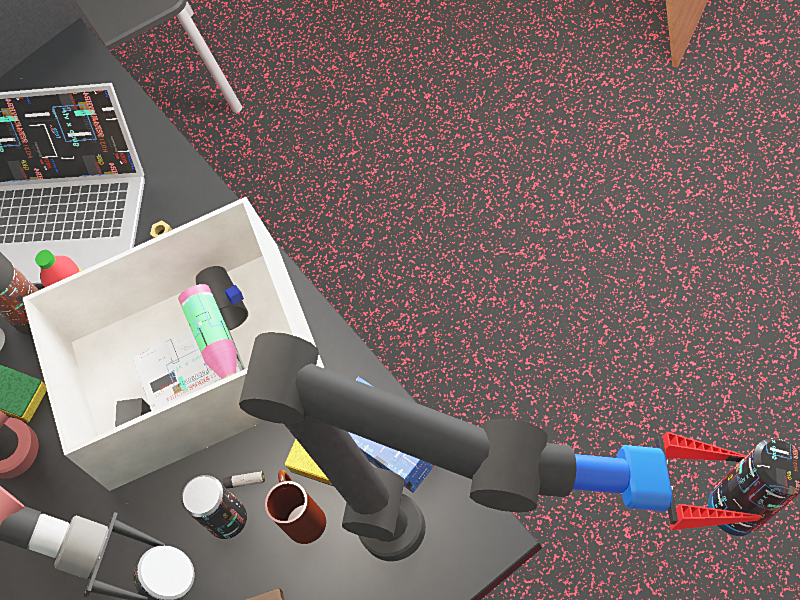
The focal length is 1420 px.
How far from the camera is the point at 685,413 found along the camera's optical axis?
312.2cm

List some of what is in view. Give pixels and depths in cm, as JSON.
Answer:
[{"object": "battery", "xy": [243, 480], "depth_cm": 224.4}, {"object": "can", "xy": [163, 574], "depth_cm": 207.0}]

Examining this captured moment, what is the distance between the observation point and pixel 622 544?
9.923ft

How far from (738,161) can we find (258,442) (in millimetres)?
1597

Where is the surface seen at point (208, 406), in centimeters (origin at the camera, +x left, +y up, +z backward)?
(29.7, -16.5, -219.5)

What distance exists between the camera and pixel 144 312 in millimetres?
2444

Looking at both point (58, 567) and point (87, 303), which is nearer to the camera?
point (58, 567)

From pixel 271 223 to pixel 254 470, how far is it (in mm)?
1410

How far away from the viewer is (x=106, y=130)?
2.509m

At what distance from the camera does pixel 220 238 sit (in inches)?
92.70

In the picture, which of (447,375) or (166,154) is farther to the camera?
(447,375)

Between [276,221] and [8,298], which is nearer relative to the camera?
[8,298]

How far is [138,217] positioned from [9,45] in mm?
484

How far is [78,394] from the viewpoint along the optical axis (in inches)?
92.56

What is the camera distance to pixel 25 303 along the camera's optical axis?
90.69 inches

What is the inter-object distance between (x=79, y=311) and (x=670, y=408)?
1.381m

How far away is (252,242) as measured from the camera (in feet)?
7.862

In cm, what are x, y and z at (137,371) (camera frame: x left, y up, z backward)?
(42.9, -11.7, -231.7)
